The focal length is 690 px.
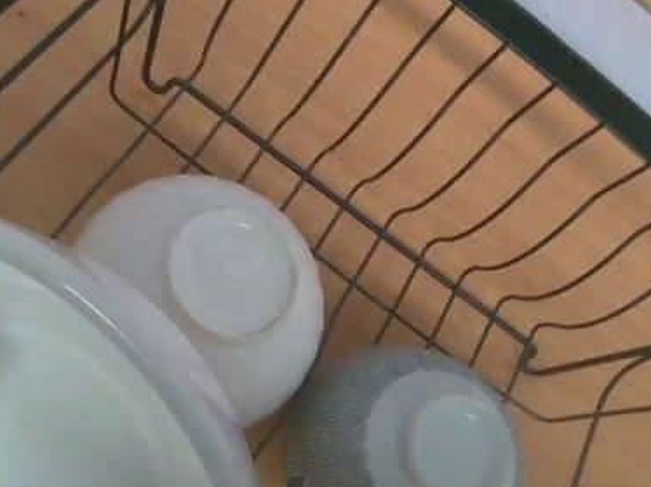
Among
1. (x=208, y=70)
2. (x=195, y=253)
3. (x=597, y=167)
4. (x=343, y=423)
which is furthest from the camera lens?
(x=597, y=167)

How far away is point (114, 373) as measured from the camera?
0.413 feet

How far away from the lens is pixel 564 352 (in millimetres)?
430

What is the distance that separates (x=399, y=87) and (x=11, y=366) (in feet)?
1.22

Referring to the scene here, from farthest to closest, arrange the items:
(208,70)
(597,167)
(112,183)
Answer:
1. (597,167)
2. (208,70)
3. (112,183)

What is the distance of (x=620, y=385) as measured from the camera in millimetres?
440

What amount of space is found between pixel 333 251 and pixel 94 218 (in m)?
0.15

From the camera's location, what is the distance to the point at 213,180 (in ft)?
0.95

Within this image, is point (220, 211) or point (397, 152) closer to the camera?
point (220, 211)

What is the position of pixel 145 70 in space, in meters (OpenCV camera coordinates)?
(-0.100, -0.095, 0.377)

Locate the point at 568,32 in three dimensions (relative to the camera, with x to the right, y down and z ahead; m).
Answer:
(0.178, -0.156, 0.540)

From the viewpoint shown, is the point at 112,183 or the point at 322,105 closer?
the point at 112,183

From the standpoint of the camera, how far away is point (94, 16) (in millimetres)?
380

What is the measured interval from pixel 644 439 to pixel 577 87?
25.7 cm

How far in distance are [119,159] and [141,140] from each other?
0.058 feet

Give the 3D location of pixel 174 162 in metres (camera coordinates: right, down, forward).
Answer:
(-0.082, -0.043, 0.368)

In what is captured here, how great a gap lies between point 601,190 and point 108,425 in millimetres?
439

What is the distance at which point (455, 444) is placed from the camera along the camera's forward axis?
0.28m

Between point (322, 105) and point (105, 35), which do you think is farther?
point (322, 105)

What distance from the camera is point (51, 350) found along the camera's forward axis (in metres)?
0.12

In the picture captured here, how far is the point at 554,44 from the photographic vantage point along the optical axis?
276mm

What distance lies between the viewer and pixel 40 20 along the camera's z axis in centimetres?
36.4
